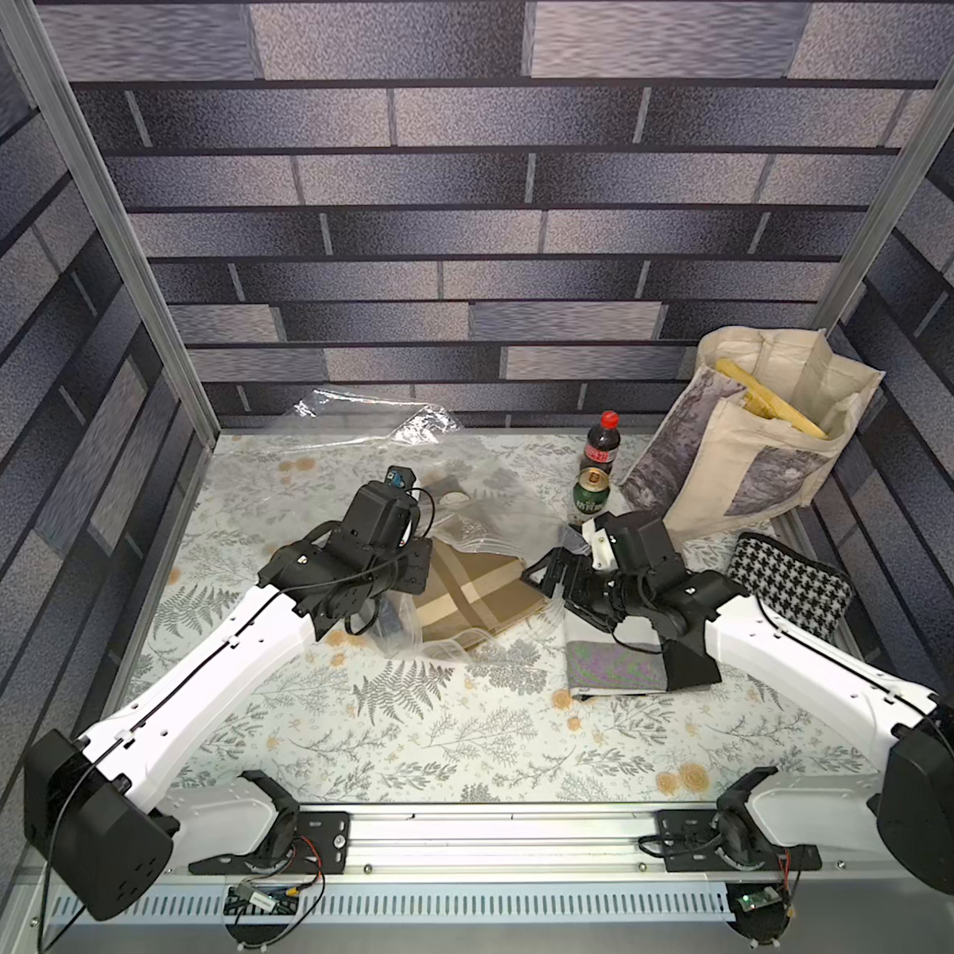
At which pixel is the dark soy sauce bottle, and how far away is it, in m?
(602, 447), 1.081 m
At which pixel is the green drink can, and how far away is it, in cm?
(592, 488), 100.5 cm
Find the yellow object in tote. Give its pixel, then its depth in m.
(754, 397), 0.933 m
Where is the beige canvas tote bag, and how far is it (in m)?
(768, 411), 0.921 m
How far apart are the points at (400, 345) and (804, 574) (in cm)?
82.1
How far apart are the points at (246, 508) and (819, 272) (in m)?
1.121
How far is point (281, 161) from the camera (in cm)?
85.8
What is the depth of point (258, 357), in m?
1.130
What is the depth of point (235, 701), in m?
0.472
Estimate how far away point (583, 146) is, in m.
0.846
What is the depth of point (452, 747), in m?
0.834
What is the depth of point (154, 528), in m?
1.071
